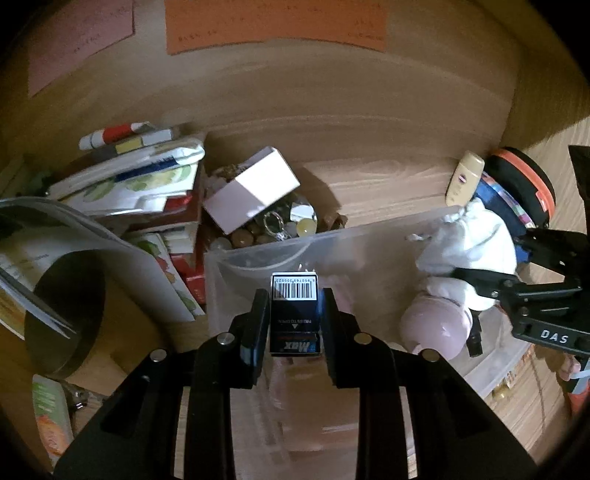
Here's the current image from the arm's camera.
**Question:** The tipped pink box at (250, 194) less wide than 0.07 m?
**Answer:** yes

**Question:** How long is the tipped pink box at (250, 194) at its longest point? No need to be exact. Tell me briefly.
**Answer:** close to 0.07 m

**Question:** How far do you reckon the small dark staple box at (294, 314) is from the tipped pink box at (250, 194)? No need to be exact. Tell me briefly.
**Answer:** Around 0.09 m, point to point.

